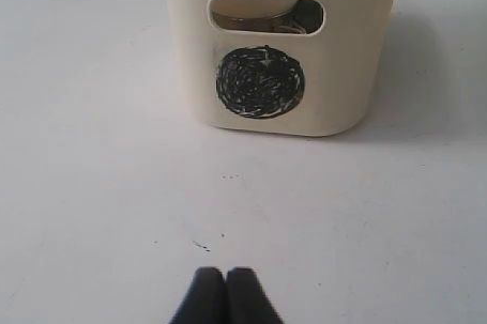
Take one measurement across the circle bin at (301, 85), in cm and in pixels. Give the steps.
Real size ≈ 15.1 cm
Opposite edges: (173, 34), (384, 34)
Apparent size = 384 - 173 = 211 px
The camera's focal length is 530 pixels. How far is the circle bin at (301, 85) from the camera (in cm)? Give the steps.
Distance = focal length * real size / apparent size = 530 * 15.1 / 211 = 37.9 cm
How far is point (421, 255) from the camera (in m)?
0.321
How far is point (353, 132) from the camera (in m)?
0.427
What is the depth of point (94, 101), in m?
0.484
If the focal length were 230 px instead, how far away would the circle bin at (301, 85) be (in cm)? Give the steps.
Distance = focal length * real size / apparent size = 230 * 15.1 / 211 = 16.5 cm
